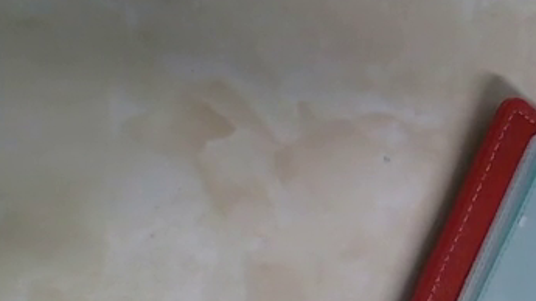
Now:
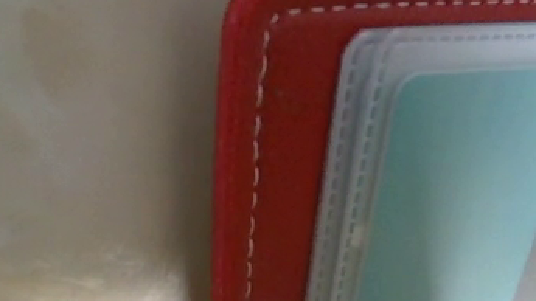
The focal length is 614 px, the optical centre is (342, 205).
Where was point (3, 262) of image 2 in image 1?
[254, 256]
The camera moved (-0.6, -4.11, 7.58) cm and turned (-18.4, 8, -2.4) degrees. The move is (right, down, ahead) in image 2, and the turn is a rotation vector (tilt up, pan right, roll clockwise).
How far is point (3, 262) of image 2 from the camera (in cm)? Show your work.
Same point in image 1: (254, 256)
Lens distortion: small
With the camera's turn undone = (254, 256) rotated by (18.4, -8, 2.4) degrees = (162, 48)
Disparity in y = 48 − 262 = -214 px
Pixels from centre = 48 − 205 = -157 px
Depth = (focal length × move down − pixels from centre × move ahead) ÷ disparity = (614 × (-4.11) − (-157) × 7.58) ÷ (-214) = (-2523.54 − (-1190.06)) ÷ (-214) = -1333.48 ÷ (-214) = 6.2 cm
